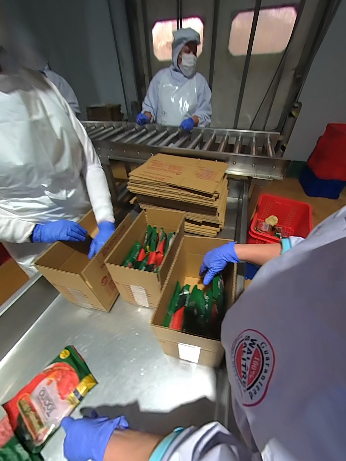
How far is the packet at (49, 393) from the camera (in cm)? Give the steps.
Edge pixels: (15, 434), (88, 366)
Real size ≈ 25.9 cm
Size in the image = √((88 - 15)² + (434 - 366)²) = 100 px
Focal length ≈ 170 px
Depth = focal length · real size / size in the image = 170 · 25.9 / 100 = 44.0 cm
